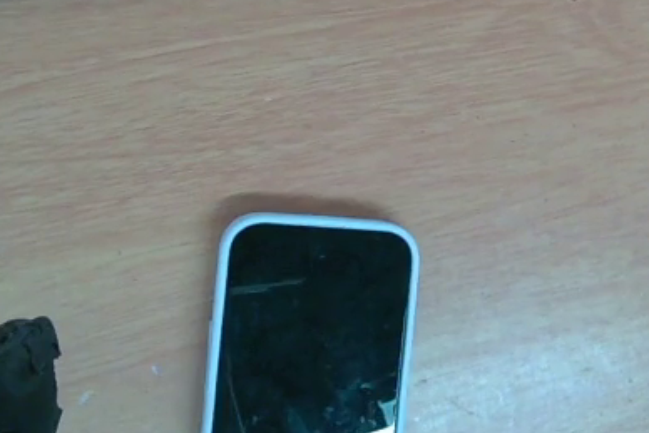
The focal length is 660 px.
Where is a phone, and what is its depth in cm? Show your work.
Location: (311, 323)
Opposite edges: (208, 370), (405, 389)
Size in the image = √((405 − 208)² + (389 − 370)²) = 198 px
True size ≈ 7.4 cm
Depth = focal length × true size / size in the image = 660 × 7.4 / 198 = 24.7 cm
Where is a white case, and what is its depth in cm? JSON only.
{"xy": [293, 219], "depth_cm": 23.8}
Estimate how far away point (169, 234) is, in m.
0.239
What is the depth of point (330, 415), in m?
0.242
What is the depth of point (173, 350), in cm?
23.9
